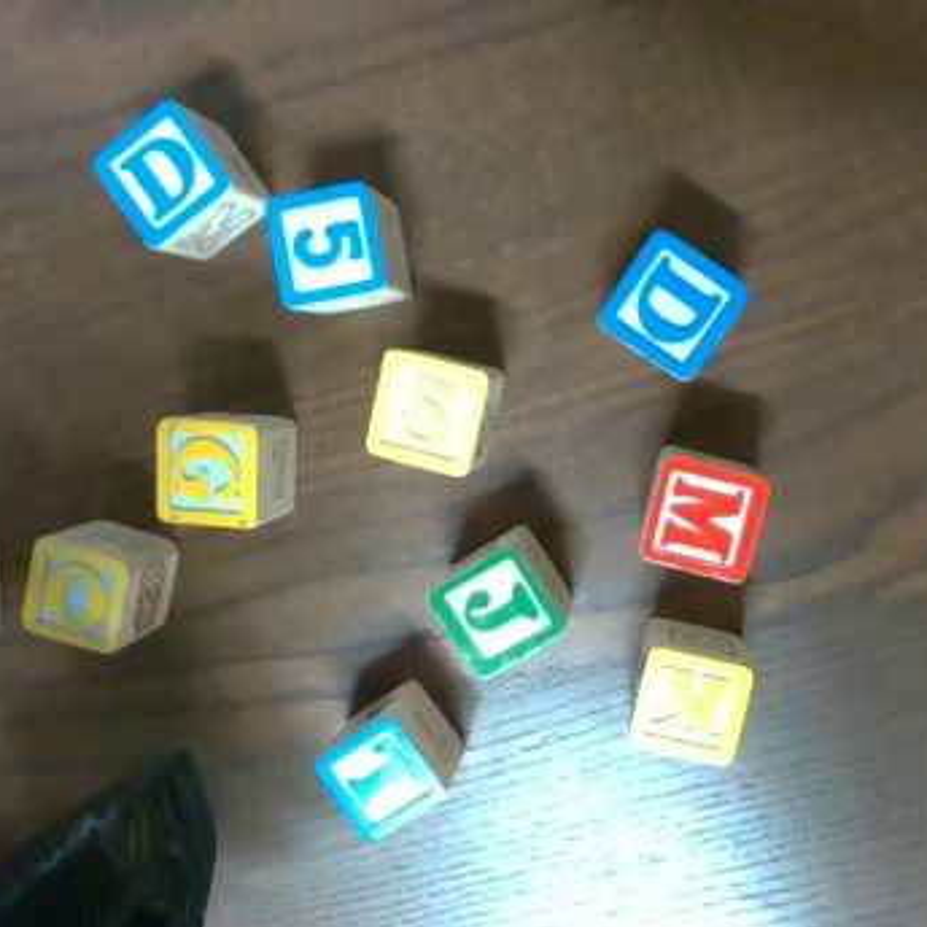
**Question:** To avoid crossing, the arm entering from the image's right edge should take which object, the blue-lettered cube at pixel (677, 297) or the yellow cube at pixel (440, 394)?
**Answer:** the blue-lettered cube

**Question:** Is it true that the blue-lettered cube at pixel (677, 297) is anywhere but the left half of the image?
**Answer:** yes

